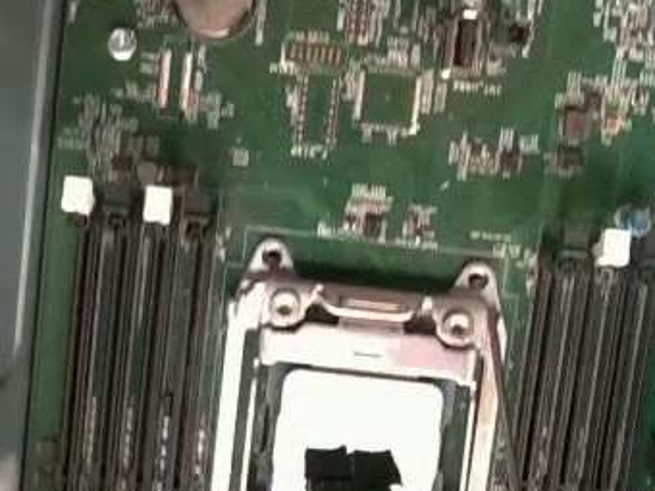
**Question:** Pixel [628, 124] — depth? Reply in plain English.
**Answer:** The camera is separated from pixel [628, 124] by 8.1 inches.

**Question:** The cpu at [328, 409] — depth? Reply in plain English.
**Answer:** The camera is separated from the cpu at [328, 409] by 8.2 inches.

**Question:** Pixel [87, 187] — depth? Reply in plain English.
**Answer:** The camera is separated from pixel [87, 187] by 7.5 inches.

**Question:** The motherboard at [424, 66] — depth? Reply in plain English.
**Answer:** The camera is separated from the motherboard at [424, 66] by 8.0 inches.

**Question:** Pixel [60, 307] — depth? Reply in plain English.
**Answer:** The camera is separated from pixel [60, 307] by 8.3 inches.

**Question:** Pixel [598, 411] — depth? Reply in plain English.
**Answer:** The camera is separated from pixel [598, 411] by 8.4 inches.

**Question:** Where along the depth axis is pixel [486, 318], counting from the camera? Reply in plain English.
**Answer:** Along the camera's viewing axis, pixel [486, 318] is 8.2 inches out.

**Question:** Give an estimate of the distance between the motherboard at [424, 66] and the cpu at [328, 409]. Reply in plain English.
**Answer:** The cpu at [328, 409] lies at a distance from the motherboard at [424, 66] of about 3.8 inches.

